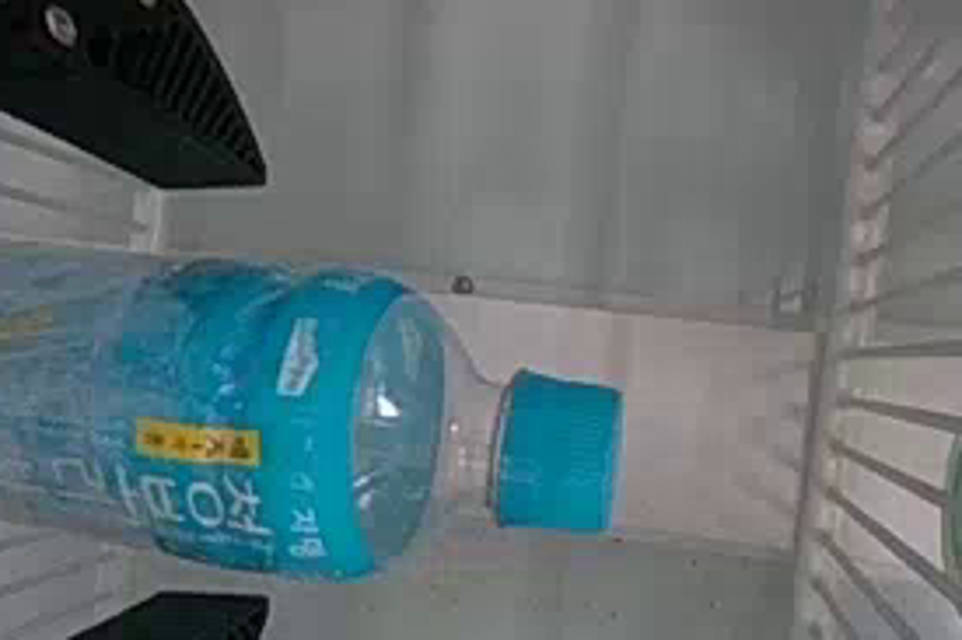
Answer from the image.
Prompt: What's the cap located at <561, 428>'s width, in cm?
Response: 2.2 centimetres.

